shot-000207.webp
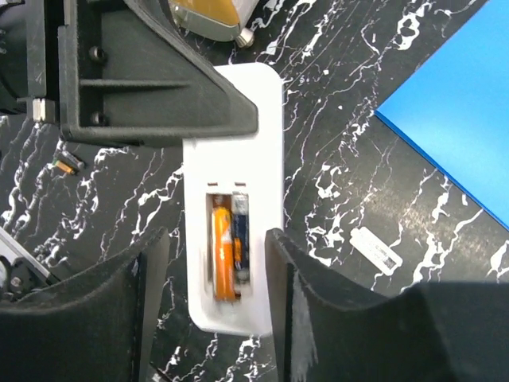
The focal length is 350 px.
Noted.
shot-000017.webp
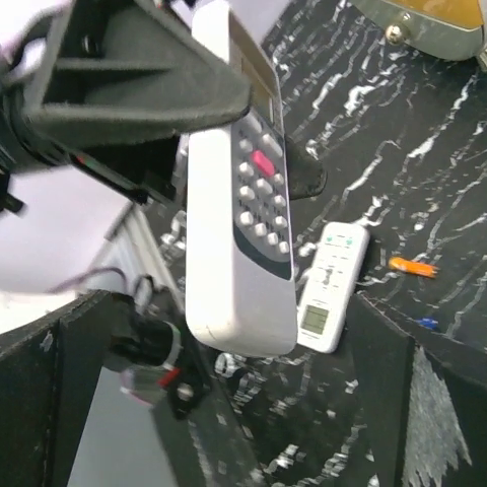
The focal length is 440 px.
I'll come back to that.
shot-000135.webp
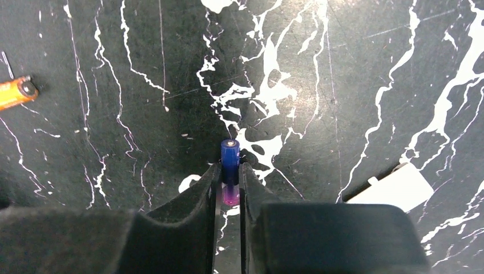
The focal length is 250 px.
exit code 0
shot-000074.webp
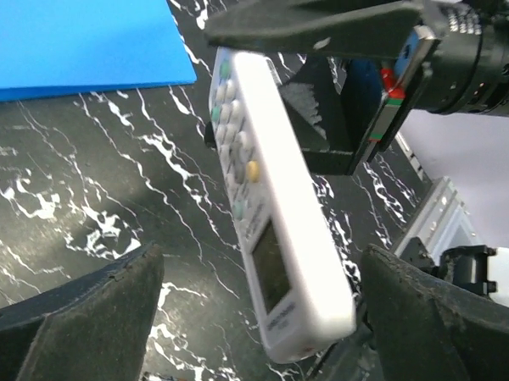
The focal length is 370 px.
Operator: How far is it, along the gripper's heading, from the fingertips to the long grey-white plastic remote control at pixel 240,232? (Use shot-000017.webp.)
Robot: 0.6 centimetres along the approach axis.
